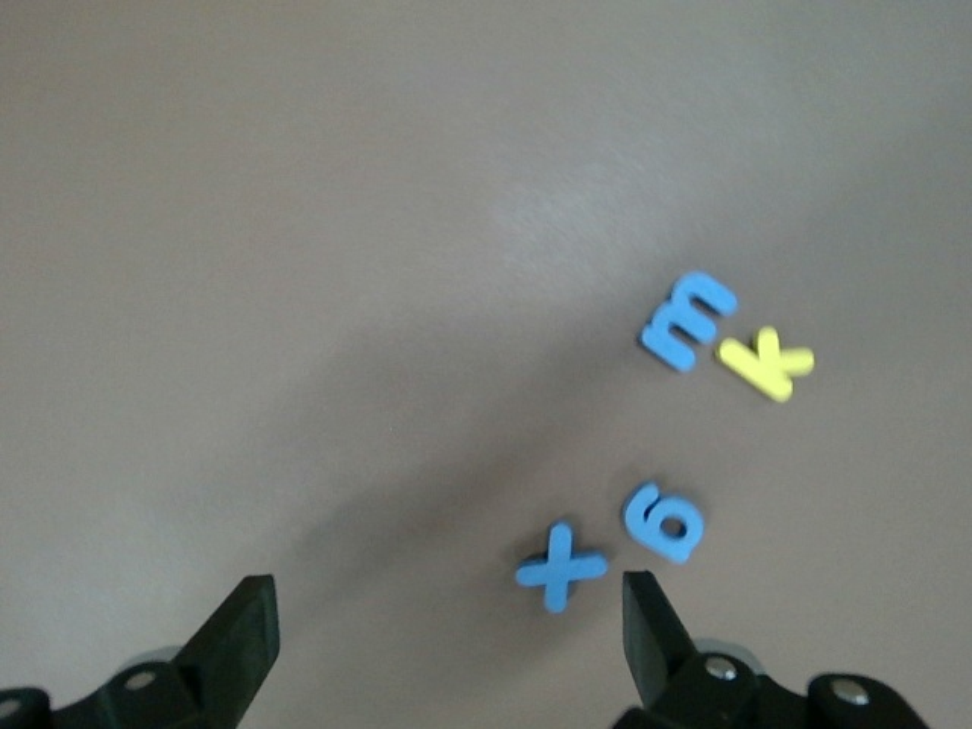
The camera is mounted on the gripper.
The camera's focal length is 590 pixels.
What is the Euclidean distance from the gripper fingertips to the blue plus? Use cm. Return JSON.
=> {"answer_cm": 9.4}
